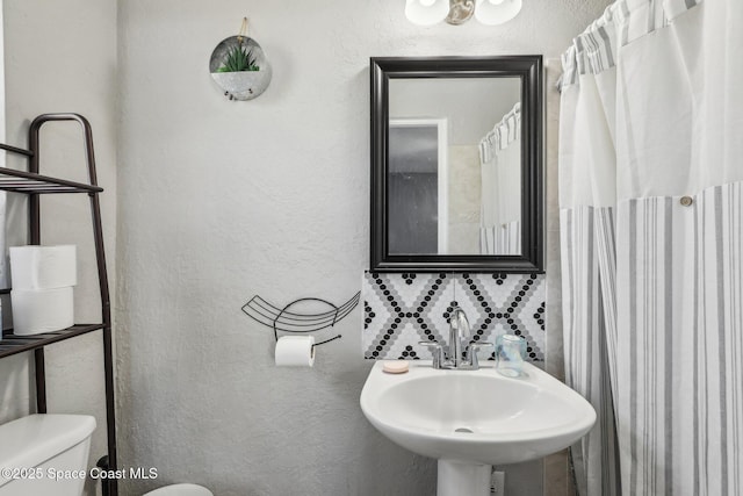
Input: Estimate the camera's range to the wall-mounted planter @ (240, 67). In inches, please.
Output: approximately 51.8 inches
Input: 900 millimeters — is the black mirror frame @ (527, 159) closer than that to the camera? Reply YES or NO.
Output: NO
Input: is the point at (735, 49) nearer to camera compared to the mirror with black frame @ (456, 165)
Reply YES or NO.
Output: YES
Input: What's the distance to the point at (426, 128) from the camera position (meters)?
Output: approximately 1.334 meters
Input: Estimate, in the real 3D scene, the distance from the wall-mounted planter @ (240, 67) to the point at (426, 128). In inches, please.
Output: approximately 20.6 inches
